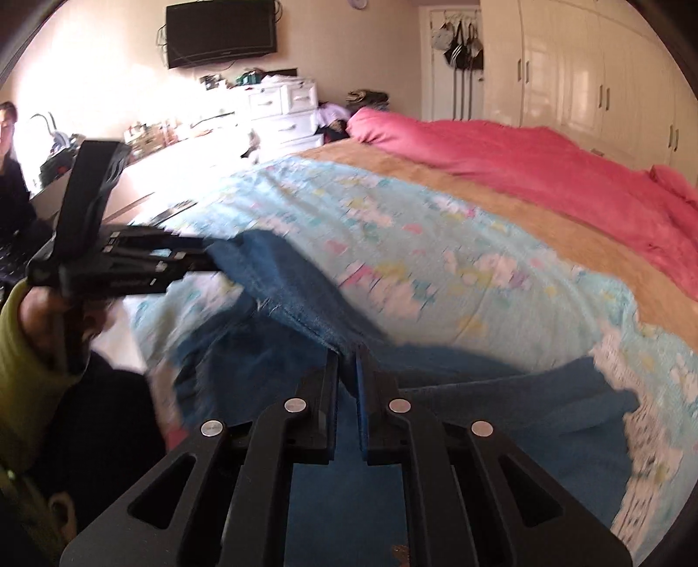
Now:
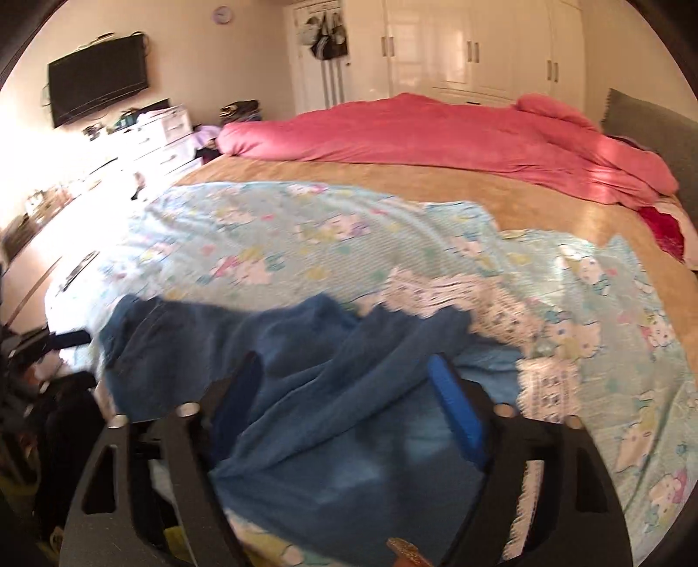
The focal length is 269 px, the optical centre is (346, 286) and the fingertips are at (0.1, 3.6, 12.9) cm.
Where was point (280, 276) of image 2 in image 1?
[430, 314]
